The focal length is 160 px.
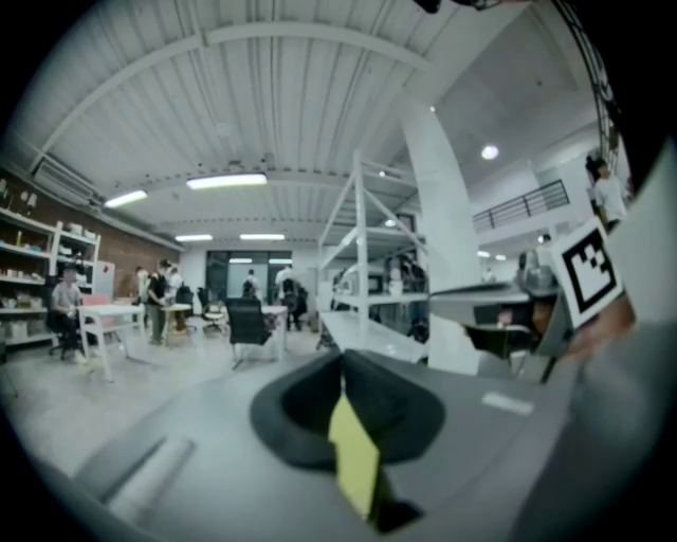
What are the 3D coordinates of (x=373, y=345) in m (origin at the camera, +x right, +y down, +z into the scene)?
(0.276, 0.591, 1.180)

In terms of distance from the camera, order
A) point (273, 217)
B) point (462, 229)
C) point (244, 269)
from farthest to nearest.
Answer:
1. point (244, 269)
2. point (273, 217)
3. point (462, 229)

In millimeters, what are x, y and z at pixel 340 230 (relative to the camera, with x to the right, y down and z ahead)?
(14, -533, 2036)

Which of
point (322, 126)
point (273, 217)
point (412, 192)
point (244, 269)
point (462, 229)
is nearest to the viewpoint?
point (462, 229)

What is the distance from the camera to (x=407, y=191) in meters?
1.15

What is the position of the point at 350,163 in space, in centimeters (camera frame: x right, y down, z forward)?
(17.0, -157.4, 207.1)

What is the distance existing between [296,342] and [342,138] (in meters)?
3.35

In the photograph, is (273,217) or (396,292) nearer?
(396,292)

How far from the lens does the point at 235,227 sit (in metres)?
3.66

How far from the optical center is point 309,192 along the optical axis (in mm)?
2766

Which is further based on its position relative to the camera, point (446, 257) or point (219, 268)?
point (219, 268)

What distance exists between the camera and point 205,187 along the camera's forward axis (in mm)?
2193

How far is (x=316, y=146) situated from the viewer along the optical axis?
1.74 m

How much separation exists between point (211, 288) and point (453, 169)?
5.63 meters

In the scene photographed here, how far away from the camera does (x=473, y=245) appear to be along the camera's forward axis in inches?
30.37

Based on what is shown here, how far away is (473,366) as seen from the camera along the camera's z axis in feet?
2.20

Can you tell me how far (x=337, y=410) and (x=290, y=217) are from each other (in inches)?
156.81

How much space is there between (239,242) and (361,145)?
4.28 meters

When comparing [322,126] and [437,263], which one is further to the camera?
[322,126]

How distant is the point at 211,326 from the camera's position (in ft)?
10.10

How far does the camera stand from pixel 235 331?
5.467 feet

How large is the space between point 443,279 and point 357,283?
0.56 m

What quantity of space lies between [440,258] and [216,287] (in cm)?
527.9
